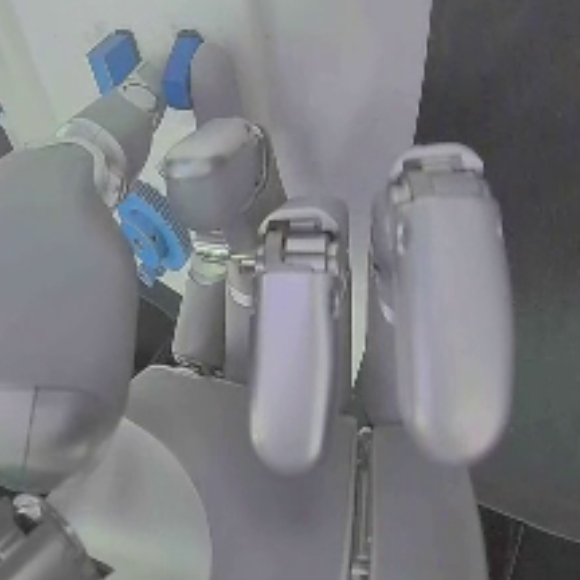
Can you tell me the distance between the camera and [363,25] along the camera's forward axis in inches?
3.53

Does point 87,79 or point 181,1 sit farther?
point 87,79

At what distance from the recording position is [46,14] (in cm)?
13.2

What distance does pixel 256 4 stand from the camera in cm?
9.3

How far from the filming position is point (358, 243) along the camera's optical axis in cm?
14.9

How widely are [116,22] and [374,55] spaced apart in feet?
0.330

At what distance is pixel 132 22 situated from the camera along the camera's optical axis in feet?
0.365

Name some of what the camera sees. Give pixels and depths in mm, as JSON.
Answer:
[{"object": "blue gear", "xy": [149, 232], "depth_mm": 207}]

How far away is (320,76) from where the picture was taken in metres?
0.106

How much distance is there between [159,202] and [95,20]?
9.5 cm

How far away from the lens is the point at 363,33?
0.300ft

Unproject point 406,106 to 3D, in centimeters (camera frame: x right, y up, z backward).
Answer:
(3.6, 4.0, -10.1)

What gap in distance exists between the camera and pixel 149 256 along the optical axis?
22.0cm

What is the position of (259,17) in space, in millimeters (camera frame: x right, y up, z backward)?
(-6, 64, -96)

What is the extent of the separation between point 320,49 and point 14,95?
0.763ft
